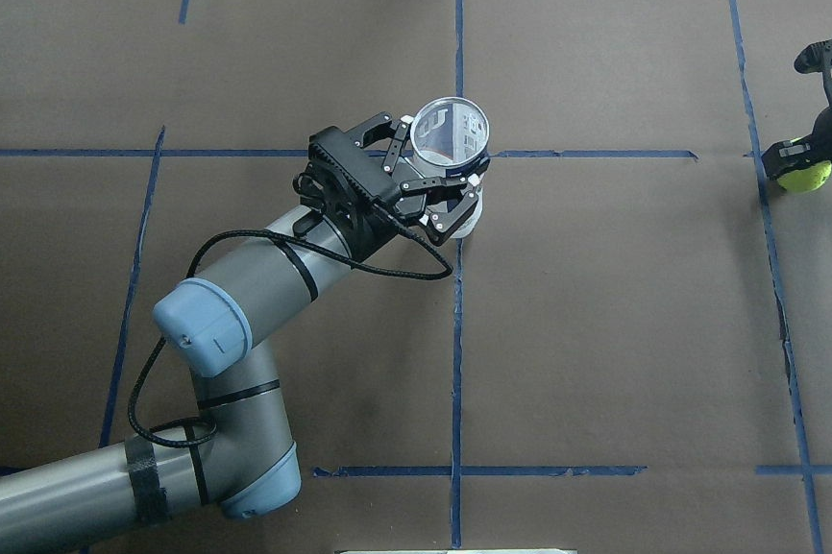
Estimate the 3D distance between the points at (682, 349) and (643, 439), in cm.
11.8
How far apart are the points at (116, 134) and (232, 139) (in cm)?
15.5
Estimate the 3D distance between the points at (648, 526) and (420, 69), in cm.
64.6
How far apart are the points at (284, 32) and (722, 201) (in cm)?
65.3
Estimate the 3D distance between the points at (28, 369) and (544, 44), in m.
0.776
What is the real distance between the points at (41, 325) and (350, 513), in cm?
43.9
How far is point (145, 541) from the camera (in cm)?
72.9
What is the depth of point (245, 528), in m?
0.732
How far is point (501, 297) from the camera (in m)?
0.829
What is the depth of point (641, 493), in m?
0.748
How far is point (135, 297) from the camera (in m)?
0.823
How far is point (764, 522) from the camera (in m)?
0.737
